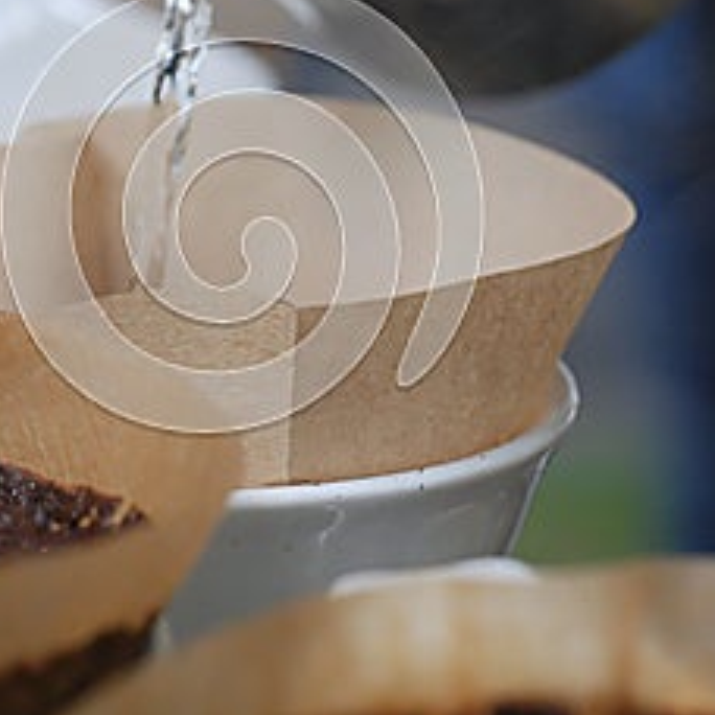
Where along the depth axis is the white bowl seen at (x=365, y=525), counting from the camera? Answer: The camera is 59.5 cm from the white bowl seen at (x=365, y=525).
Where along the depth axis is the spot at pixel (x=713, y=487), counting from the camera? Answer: The camera is 72.9 cm from the spot at pixel (x=713, y=487).
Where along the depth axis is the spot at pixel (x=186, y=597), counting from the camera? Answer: The camera is 50.6 cm from the spot at pixel (x=186, y=597).
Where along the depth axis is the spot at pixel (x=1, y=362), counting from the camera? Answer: The camera is 57.6 cm from the spot at pixel (x=1, y=362).
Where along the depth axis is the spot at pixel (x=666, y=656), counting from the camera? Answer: The camera is 46.7 cm from the spot at pixel (x=666, y=656).
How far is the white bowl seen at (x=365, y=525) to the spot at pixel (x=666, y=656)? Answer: About 13.2 cm.
